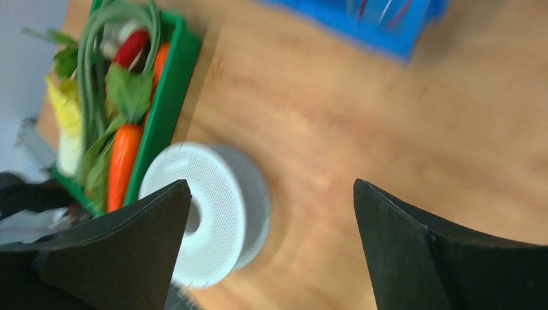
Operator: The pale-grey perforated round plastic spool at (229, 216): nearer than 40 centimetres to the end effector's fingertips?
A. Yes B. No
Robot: A. Yes
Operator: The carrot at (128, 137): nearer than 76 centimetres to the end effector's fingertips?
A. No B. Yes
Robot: B. Yes
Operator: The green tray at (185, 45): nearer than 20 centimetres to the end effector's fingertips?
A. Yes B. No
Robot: B. No
